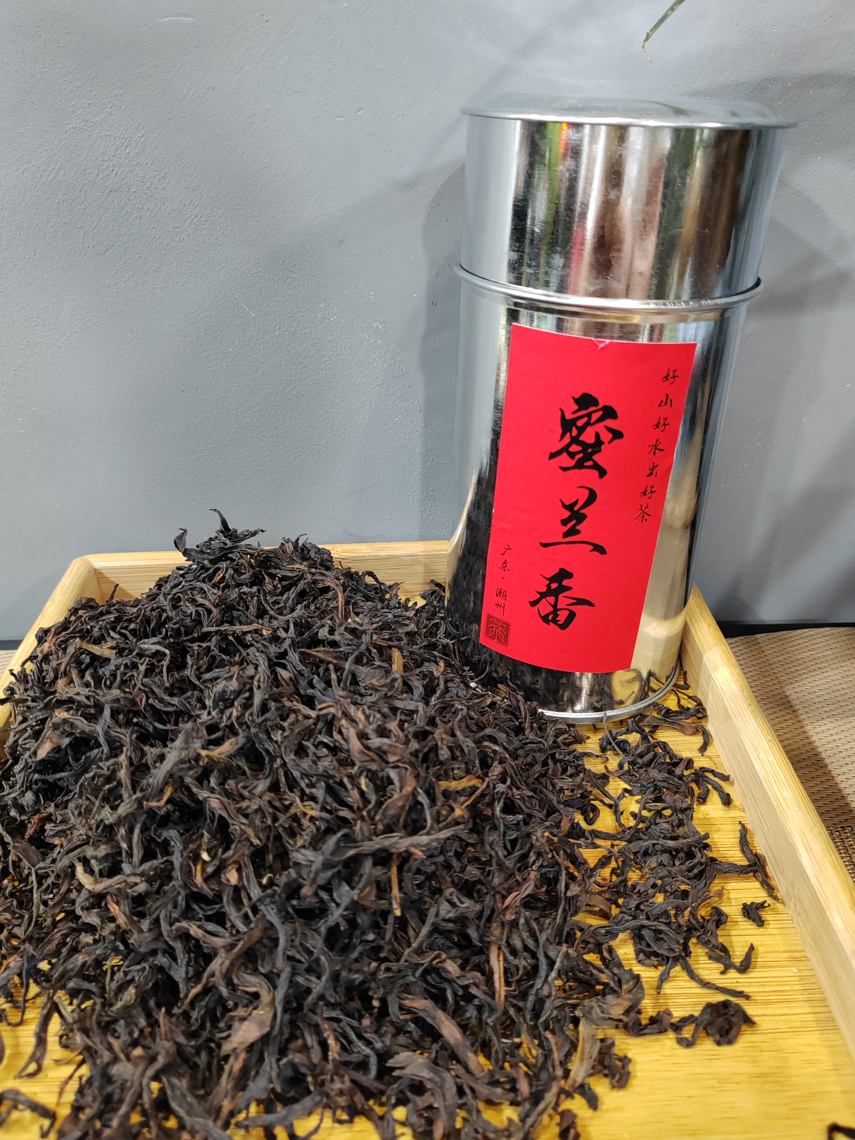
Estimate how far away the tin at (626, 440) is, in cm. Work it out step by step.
Edges: (623, 97), (575, 723)
True size ≈ 23.0 cm
Apparent size = √((623 − 575)² + (723 − 97)²) = 628 px
Focal length ≈ 890 px
Depth = focal length × true size ÷ apparent size = 890 × 23.0 ÷ 628 = 32.6 cm
